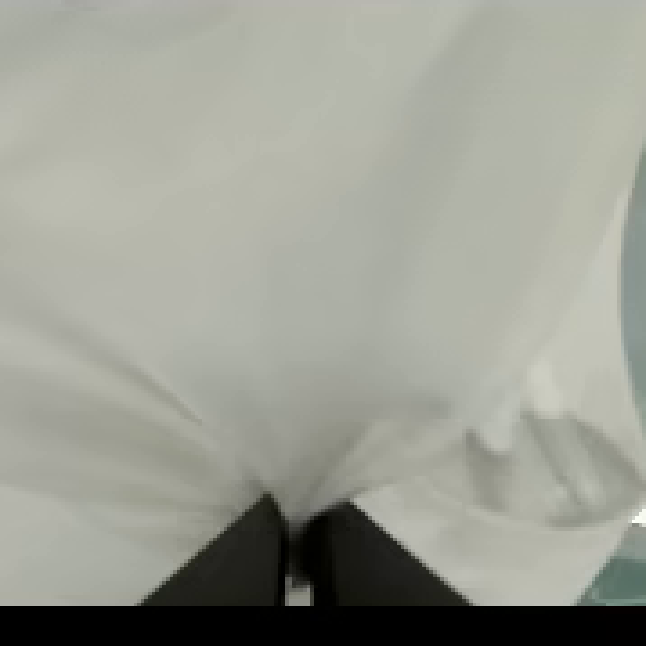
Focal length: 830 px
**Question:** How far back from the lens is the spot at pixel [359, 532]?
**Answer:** About 16 centimetres.

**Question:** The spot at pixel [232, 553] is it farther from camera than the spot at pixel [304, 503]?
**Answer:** No.

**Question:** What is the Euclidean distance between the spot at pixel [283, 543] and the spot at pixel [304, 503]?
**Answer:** About 3 centimetres.

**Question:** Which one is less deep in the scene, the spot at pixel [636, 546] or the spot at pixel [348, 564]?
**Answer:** The spot at pixel [348, 564].

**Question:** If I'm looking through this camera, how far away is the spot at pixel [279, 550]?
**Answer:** About 16 centimetres.

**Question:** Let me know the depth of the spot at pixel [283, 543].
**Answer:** About 17 centimetres.

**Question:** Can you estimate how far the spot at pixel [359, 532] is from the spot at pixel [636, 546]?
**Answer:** About 15 centimetres.

